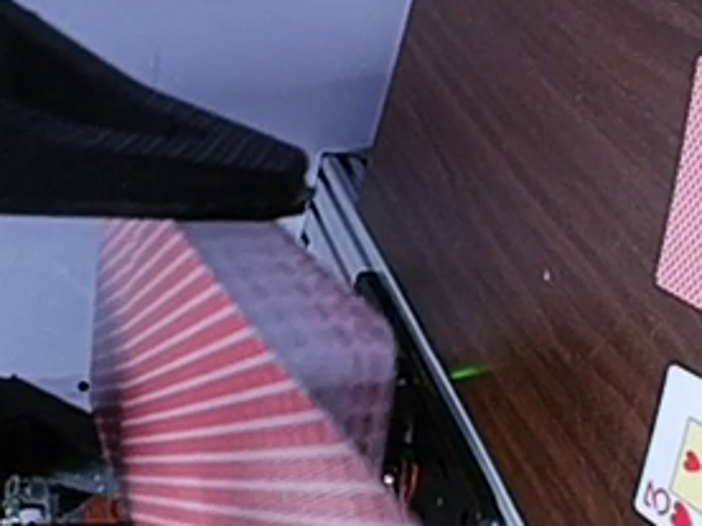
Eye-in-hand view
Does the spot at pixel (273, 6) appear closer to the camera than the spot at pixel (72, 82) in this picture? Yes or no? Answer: no
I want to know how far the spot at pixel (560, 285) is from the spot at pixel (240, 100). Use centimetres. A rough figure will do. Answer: roughly 29 cm
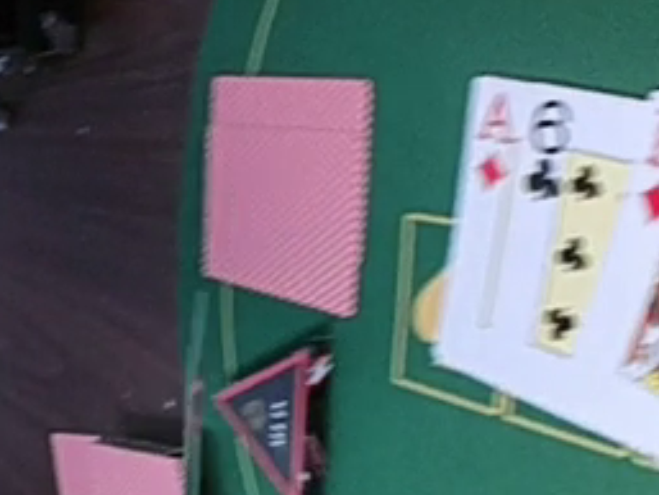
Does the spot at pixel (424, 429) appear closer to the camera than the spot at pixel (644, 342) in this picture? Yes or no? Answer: no
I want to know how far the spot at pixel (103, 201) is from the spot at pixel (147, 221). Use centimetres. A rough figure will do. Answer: roughly 4 cm
